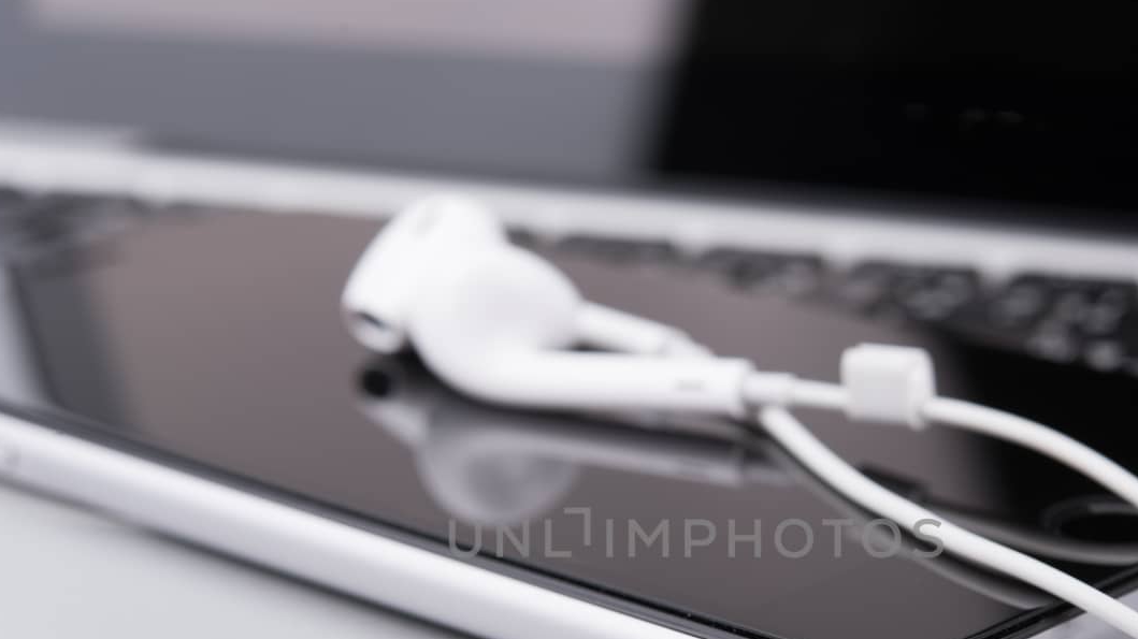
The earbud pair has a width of 1.5 cm.
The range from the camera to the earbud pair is 25.7 cm.
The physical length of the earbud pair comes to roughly 4.2 cm.
